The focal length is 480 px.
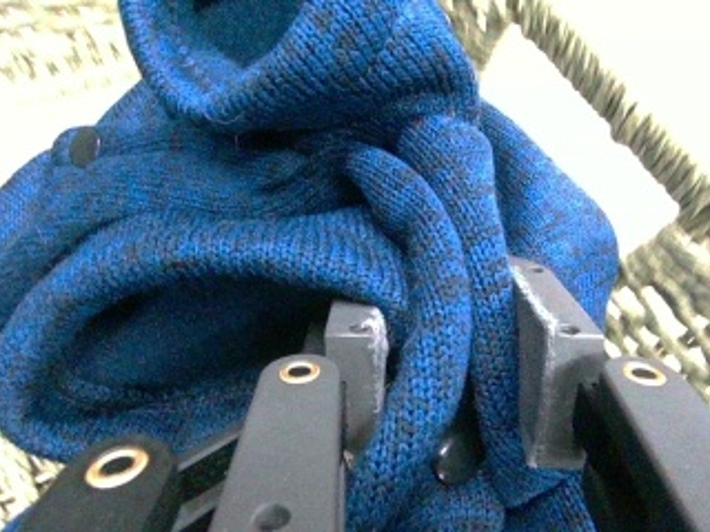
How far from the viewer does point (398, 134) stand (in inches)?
3.70

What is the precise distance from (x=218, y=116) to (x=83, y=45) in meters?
0.20

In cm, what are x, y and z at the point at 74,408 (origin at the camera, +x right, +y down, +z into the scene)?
(-5.4, 2.8, 9.9)

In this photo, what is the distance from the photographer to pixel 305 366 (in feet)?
0.24

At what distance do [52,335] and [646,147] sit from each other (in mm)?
149

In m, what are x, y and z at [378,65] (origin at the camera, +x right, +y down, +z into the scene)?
(0.004, -0.035, 0.084)

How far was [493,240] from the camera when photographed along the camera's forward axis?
0.09 m

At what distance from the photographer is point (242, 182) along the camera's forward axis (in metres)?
0.10

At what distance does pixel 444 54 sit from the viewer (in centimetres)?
8.8

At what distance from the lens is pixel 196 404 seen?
0.328 ft

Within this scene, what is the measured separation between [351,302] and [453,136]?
3.7cm

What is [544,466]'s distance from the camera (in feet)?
0.26

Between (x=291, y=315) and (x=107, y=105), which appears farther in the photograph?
(x=107, y=105)

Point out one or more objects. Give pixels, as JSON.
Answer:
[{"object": "blue garment", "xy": [262, 222]}]

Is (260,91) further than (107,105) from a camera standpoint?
No

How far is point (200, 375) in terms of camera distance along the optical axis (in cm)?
10.2

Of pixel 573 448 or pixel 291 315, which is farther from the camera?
pixel 291 315
